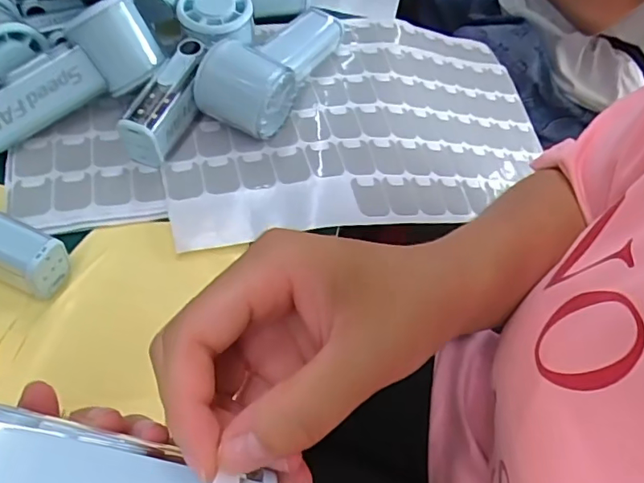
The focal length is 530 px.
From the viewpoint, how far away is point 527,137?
1.709 ft

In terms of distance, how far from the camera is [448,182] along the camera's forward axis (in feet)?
1.424

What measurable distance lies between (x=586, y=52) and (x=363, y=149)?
466 mm

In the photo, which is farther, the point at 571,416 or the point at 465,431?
the point at 465,431

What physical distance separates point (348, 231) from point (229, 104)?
0.129 meters

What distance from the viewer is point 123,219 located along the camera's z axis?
361 millimetres

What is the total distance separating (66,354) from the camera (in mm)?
307

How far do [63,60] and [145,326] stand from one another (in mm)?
203

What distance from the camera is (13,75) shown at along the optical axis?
37.3 cm

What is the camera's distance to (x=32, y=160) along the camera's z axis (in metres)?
0.380

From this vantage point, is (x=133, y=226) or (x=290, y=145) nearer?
(x=133, y=226)

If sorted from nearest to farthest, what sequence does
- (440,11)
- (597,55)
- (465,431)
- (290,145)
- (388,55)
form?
(465,431) → (290,145) → (388,55) → (597,55) → (440,11)

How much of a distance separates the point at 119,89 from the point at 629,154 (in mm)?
345

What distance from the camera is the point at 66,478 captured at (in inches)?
6.04

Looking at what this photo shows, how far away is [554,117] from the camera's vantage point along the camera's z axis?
77.9cm

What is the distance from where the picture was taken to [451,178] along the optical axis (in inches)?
17.24

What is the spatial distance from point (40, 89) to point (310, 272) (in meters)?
0.301

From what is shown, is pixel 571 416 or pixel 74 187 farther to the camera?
pixel 74 187

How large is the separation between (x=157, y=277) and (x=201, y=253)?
3.2cm

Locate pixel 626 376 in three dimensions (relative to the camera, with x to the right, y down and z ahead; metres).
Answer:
(0.113, 0.050, 0.199)

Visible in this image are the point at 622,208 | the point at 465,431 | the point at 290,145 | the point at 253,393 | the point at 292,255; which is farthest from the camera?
the point at 290,145

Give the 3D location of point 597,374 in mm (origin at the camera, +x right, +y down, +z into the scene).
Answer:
(106, 51, 206)

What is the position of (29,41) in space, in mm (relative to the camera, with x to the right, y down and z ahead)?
(-217, -148, 389)
